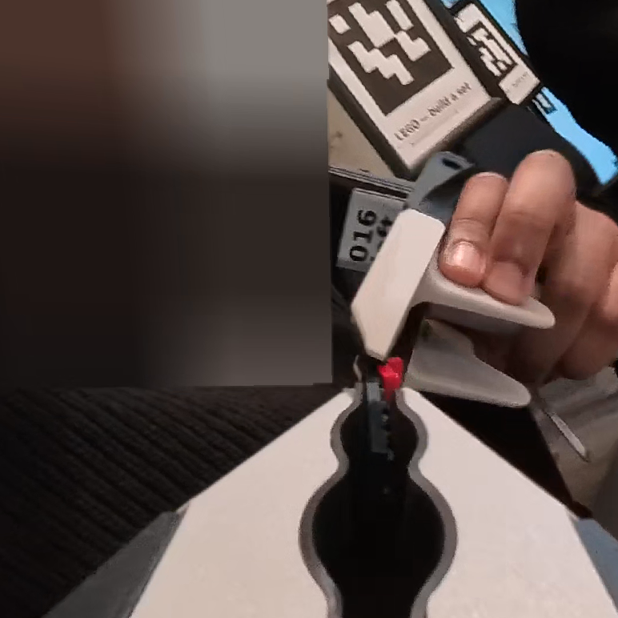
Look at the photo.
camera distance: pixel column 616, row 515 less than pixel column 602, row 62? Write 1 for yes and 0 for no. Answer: 1
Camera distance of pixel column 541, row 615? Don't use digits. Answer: Sixty-nine millimetres
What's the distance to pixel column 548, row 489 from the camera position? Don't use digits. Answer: Three hundred twenty millimetres
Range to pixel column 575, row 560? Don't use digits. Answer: Seventy-eight millimetres
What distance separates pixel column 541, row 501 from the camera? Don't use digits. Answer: Ninety millimetres
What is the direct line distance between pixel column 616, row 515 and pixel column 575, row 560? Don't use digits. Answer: Two hundred forty-one millimetres
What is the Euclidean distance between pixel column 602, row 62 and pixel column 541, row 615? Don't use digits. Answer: One thousand two hundred thirty-seven millimetres
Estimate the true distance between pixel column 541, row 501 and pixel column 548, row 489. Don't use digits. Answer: Two hundred fifty-seven millimetres
